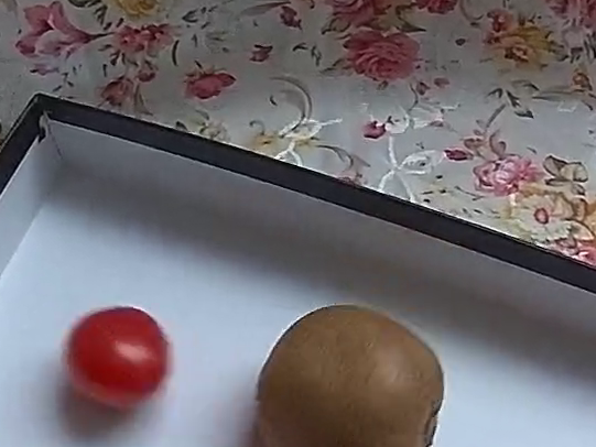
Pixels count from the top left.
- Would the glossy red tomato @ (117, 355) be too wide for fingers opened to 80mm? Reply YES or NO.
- NO
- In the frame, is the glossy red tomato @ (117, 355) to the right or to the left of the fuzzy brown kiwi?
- left
